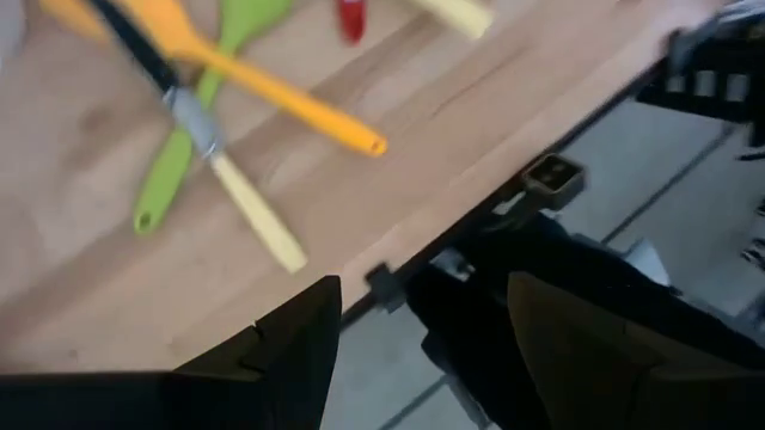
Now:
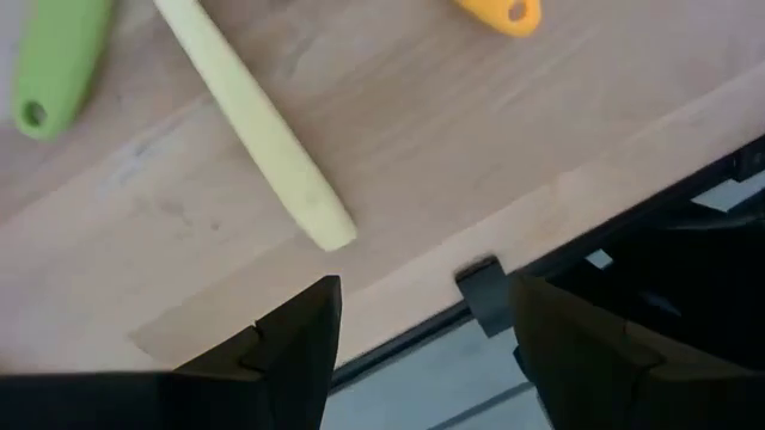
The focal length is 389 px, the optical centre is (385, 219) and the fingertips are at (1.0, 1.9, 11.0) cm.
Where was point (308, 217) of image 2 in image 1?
[282, 255]
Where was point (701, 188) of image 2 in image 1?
[492, 206]
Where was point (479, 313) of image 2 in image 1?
[381, 297]
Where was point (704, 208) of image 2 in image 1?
[496, 215]
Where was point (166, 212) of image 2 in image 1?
[198, 263]
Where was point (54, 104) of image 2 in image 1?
[156, 211]
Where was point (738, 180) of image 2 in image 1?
[506, 201]
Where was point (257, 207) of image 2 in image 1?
[250, 254]
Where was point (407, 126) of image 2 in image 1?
[329, 197]
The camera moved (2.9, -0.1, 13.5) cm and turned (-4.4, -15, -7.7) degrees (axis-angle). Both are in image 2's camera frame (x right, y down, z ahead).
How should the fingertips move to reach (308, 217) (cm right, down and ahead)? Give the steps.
In image 1: (282, 255)
Lens distortion: small
Without the rotation = (282, 255) rotated by (4.4, 15, 7.7) degrees = (384, 217)
Shift in x = 384 − 308 = 76 px
Pixels from centre = 384 − 385 = -1 px
Depth = (focal length × move right − pixels from centre × move ahead) ÷ shift = (389 × 2.9 − (-1) × 13.5) ÷ 76 = (1128.1 − (-13.5)) ÷ 76 = 1141.6 ÷ 76 = 15.0 cm
Right of the camera = (x − centre x) × depth ÷ focal length = (308 − 385) × 15.0 ÷ 389 = -3.0 cm
Down from the camera = (y − centre y) × depth ÷ focal length = (217 − 219) × 15.0 ÷ 389 = -0.1 cm
From the fingertips = (right, down, depth) − fingertips = (-3.0, -0.1, 15.0) − (1.0, 1.9, 11.0) = (-4.0, -2.0, 4.0) cm
Between the fingers? no
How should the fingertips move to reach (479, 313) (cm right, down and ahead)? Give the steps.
In image 1: (381, 297)
Lens distortion: small
Without the rotation = (381, 297) rotated by (4.4, 15, 7.7) degrees = (475, 274)
Shift in y = 274 − 313 = -39 px
Pixels from centre = 274 − 219 = 55 px
Depth = (focal length × move down − pixels from centre × move ahead) ÷ shift = (389 × (-0.1) − 55 × 13.5) ÷ (-39) = (-38.9 − 742.5) ÷ (-39) = -781.4 ÷ (-39) = 20.0 cm
Right of the camera = (x − centre x) × depth ÷ focal length = (479 − 385) × 20.0 ÷ 389 = 4.8 cm
Down from the camera = (y − centre y) × depth ÷ focal length = (313 − 219) × 20.0 ÷ 389 = 4.8 cm
From the fingertips = (right, down, depth) − fingertips = (4.8, 4.8, 20.0) − (1.0, 1.9, 11.0) = (3.8, 2.9, 9.0) cm
Between the fingers? no
